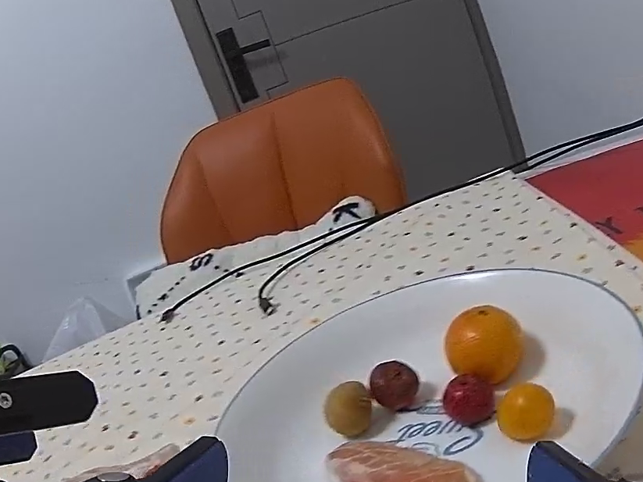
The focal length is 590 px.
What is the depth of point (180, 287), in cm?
94.8
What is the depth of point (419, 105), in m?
1.751
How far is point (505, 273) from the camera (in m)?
0.322
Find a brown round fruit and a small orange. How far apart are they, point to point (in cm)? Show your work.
Brown round fruit: at (394, 385), depth ≈ 29.4 cm
Small orange: at (481, 339), depth ≈ 27.9 cm
Gap across the image ≈ 4.8 cm
Depth gap = 29.4 − 27.9 = 1.5 cm
Distance = √(gap across the image² + depth gap²) = √(4.8² + 1.5²) = 5.0 cm
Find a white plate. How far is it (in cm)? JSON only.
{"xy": [585, 343], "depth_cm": 26.6}
